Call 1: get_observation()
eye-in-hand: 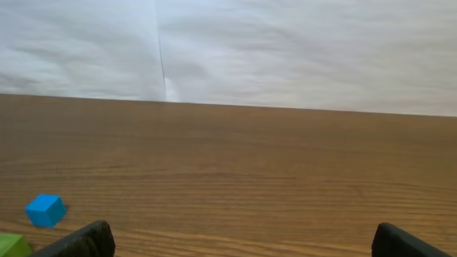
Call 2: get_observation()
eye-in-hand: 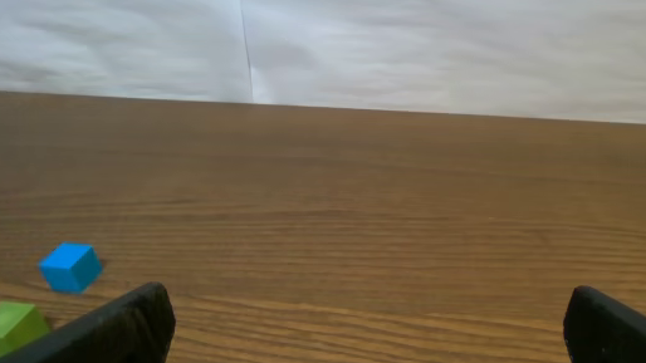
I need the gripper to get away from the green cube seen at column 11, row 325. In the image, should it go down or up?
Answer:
Up
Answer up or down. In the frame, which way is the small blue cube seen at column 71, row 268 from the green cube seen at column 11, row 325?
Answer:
Up
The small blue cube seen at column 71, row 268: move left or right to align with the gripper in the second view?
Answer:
Right
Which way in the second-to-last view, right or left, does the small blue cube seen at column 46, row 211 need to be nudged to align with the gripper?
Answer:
Right
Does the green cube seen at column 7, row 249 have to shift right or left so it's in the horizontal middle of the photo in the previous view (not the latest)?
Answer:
Right
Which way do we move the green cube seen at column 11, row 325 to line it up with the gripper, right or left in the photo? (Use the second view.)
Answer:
Right
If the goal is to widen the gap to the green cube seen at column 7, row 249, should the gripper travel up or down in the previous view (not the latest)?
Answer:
Up
